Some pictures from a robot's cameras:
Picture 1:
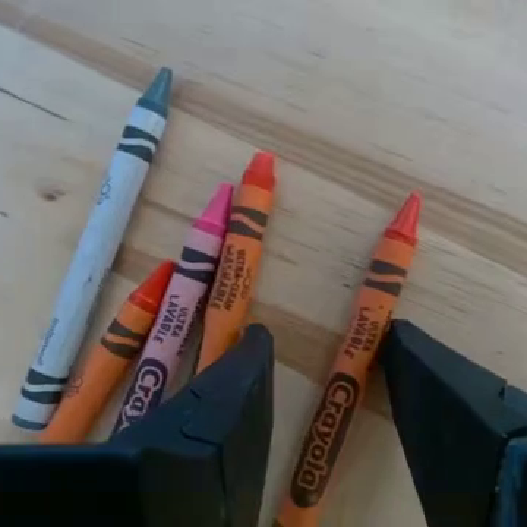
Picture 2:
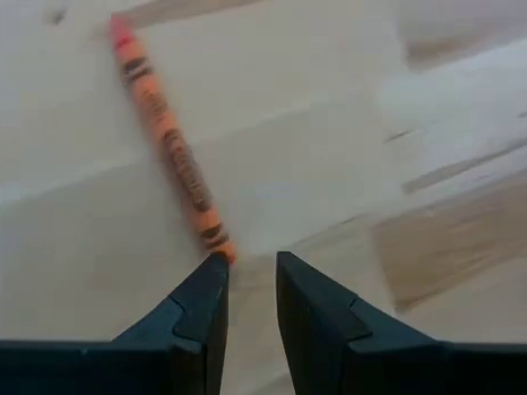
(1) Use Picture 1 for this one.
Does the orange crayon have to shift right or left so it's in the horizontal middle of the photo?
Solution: right
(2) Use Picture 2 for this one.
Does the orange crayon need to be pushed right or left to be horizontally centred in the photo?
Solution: right
